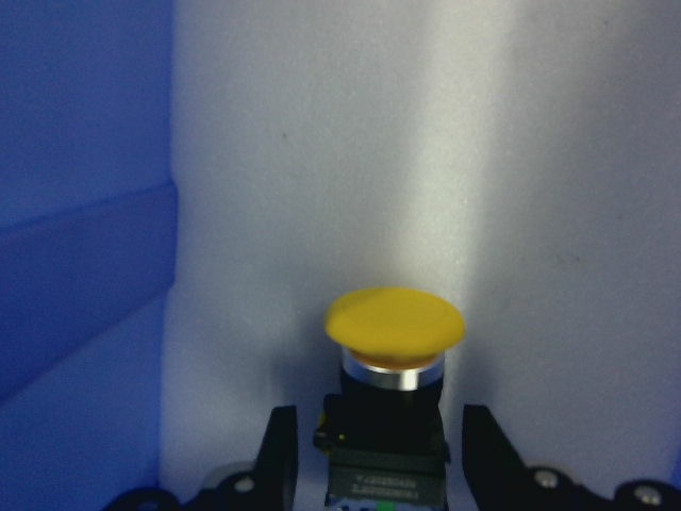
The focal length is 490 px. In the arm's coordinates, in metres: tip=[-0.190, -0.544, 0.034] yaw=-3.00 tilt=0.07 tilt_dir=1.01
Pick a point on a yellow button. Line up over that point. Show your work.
Yellow button: at (391, 325)
Where the gripper would land: (379, 433)
Gap right in the image ≈ 0.004 m
Gap up in the image ≈ 0.041 m
Image right, in the arm's axes = (cos(yaw), sin(yaw)) = (cos(-3.00), sin(-3.00)) = (-0.990, -0.141)
Image up, in the arm's axes = (-sin(yaw), cos(yaw)) = (0.141, -0.990)
Move = gap right × image right + gap up × image up = 0.004 × (-0.990, -0.141) + 0.041 × (0.141, -0.990) = (0.002, -0.041) m
Goal = tip + move = (-0.190, -0.544) + (0.002, -0.041) = (-0.188, -0.585) m
Length of the move = √(0.002² + (-0.041)²) = 0.041 m
Lined up before moving (within 0.02 m)? 0.041 ≥ 0.02, so no
